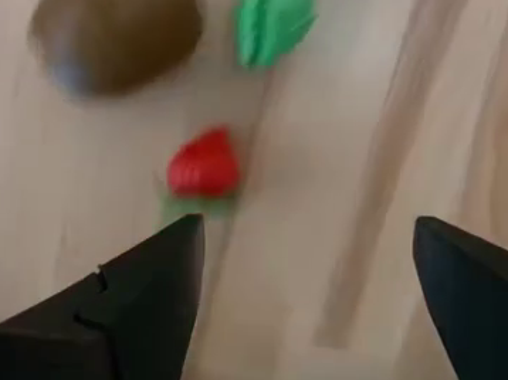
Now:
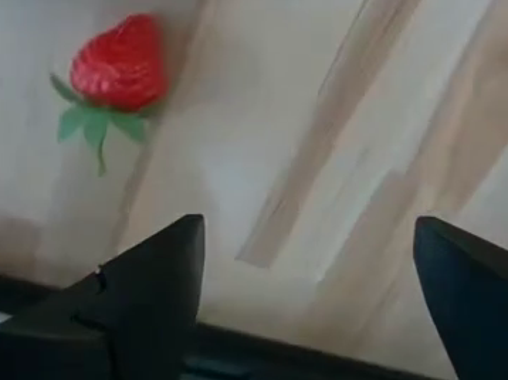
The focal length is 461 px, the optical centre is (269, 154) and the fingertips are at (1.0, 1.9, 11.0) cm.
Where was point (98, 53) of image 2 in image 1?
[187, 155]
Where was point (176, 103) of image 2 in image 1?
[247, 195]
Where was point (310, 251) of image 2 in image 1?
[381, 328]
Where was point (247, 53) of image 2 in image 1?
[300, 148]
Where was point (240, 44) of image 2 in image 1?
[294, 142]
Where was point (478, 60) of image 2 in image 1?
[493, 126]
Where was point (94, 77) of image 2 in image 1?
[186, 171]
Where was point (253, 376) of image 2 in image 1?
out of view
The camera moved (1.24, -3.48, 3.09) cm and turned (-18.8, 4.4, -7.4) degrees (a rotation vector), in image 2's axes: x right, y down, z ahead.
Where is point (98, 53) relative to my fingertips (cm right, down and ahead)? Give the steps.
Same point in image 1: (187, 155)
Lens distortion: small
With the camera's turn undone = (187, 155) rotated by (18.8, -4.4, 7.4) degrees = (154, -17)
Parallax in y = -17 - 53 = -70 px
Pixels from centre = -17 - 154 = -171 px
Depth = (focal length * move down - pixels from centre * move ahead) / parallax = (461 * (-3.48) - (-171) * 3.09) / (-70) = (-1604.28 - (-528.39)) / (-70) = -1075.89 / (-70) = 15.4 cm
Right of the camera = (x - centre x) * depth / focal length = (98 - 269) * 15.4 / 461 = -5.7 cm
Down from the camera = (y - centre y) * depth / focal length = (53 - 154) * 15.4 / 461 = -3.4 cm
Offset = (right, down, depth) - fingertips = (-5.7, -3.4, 15.4) - (1.0, 1.9, 11.0) = (-6.7, -5.3, 4.4) cm
Is that point where the fingertips would close? no
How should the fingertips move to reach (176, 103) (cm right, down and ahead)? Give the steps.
Same point in image 1: (247, 195)
Lens distortion: small
With the camera's turn undone = (247, 195) rotated by (18.8, -4.4, 7.4) degrees = (215, 36)
Parallax in y = 36 - 103 = -67 px
Pixels from centre = 36 - 154 = -118 px
Depth = (focal length * move down - pixels from centre * move ahead) / parallax = (461 * (-3.48) - (-118) * 3.09) / (-67) = (-1604.28 - (-364.62)) / (-67) = -1239.66 / (-67) = 18.5 cm
Right of the camera = (x - centre x) * depth / focal length = (176 - 269) * 18.5 / 461 = -3.7 cm
Down from the camera = (y - centre y) * depth / focal length = (103 - 154) * 18.5 / 461 = -2.0 cm
Offset = (right, down, depth) - fingertips = (-3.7, -2.0, 18.5) - (1.0, 1.9, 11.0) = (-4.7, -3.9, 7.5) cm
Is that point where the fingertips would close? no
